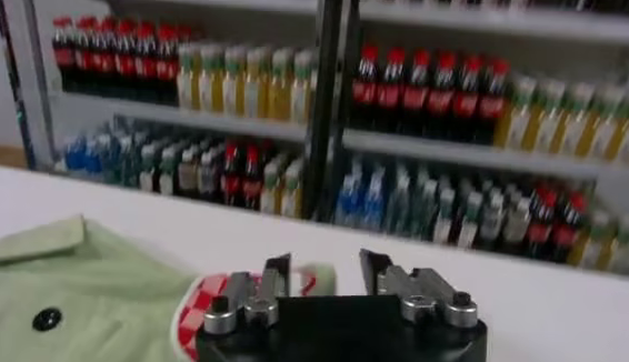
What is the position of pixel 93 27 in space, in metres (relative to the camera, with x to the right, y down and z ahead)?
(-0.717, -0.500, 1.202)

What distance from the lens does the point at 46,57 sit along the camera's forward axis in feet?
6.29

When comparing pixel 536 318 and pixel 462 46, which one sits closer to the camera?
pixel 536 318

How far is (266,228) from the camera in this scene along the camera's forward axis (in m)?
0.39

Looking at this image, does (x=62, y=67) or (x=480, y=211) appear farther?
(x=62, y=67)

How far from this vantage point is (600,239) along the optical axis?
1029 millimetres

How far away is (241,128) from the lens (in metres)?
1.13

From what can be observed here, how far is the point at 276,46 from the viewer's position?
1.36 metres

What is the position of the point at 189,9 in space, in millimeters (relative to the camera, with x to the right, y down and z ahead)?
(-463, -636, 1370)

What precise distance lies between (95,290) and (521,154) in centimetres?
105.5

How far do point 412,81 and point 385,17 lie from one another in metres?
0.19

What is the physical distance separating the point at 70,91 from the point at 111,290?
1.25 metres

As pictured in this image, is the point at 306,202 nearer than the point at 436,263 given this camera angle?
No

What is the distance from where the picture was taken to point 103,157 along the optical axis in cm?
127.9

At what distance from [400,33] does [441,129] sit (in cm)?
40.3

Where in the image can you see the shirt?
[82, 297]

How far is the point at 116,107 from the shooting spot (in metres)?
1.19

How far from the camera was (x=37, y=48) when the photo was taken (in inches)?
74.83
